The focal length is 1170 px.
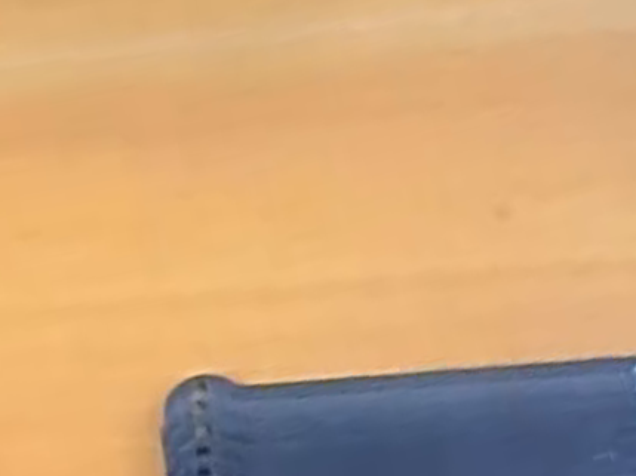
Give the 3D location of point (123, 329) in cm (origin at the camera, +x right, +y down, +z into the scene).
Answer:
(-6.8, 3.2, 41.3)

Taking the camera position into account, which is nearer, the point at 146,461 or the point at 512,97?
the point at 146,461

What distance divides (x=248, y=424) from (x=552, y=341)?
0.345 ft

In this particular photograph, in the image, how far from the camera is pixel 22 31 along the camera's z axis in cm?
46.4

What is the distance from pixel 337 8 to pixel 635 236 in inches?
5.65

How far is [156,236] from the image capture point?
0.42 m

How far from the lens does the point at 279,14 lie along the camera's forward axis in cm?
46.1

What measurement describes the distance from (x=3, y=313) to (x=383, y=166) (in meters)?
0.15

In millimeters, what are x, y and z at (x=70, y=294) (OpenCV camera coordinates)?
(-89, 20, 420)

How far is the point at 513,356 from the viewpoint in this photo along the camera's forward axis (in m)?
0.40

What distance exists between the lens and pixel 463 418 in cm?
38.9

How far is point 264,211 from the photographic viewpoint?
0.42 metres

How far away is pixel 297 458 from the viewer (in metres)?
0.38

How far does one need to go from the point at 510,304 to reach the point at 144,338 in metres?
0.13

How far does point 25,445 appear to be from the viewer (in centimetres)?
40.0

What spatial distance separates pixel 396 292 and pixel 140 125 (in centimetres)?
11.8

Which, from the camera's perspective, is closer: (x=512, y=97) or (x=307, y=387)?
(x=307, y=387)

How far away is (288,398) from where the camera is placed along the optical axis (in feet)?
1.29

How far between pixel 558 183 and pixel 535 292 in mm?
43

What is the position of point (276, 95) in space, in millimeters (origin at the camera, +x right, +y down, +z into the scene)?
(-16, -54, 438)
